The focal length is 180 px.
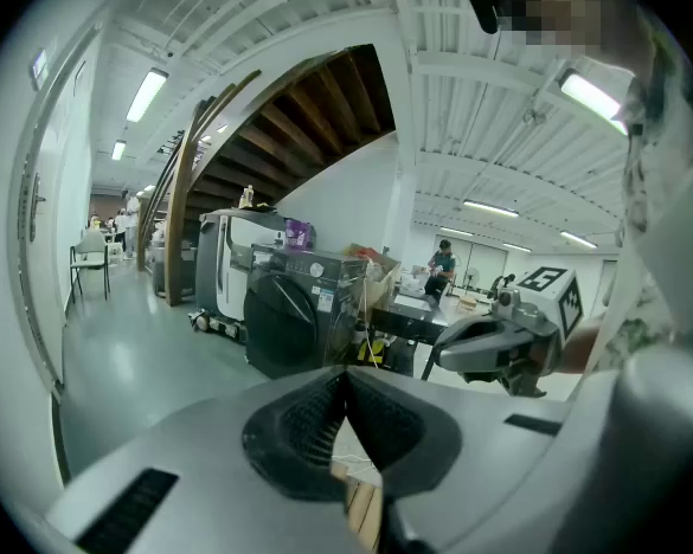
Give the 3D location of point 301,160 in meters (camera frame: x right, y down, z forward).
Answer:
(-0.630, -1.650, 2.205)

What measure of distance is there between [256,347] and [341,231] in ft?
5.975

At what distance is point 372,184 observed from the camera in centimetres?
226.6

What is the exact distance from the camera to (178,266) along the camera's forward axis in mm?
1627

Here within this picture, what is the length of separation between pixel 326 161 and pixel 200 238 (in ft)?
6.482

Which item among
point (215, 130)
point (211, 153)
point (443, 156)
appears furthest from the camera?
point (443, 156)

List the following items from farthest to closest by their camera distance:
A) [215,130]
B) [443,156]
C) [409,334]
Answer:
[443,156] → [215,130] → [409,334]

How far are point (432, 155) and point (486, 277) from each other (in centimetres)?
429.6

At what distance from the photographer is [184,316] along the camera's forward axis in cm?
150.8

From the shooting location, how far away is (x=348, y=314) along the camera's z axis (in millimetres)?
1168

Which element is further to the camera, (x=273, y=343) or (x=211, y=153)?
(x=211, y=153)

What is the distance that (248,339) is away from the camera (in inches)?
44.18

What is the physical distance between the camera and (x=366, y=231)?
2.353 m

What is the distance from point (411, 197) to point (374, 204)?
1.020 meters

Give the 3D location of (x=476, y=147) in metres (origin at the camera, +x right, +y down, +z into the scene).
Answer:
(1.943, -1.916, 1.951)

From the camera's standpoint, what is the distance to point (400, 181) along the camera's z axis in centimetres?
249.9

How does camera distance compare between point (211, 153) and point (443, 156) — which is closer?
point (211, 153)

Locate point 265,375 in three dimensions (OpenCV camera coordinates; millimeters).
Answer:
(-577, 718, 1128)

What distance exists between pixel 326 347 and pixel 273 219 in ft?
3.637

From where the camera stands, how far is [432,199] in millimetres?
4247

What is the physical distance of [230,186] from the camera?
1978 mm

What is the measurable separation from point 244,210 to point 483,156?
3.399 meters

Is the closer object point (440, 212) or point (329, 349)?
point (329, 349)
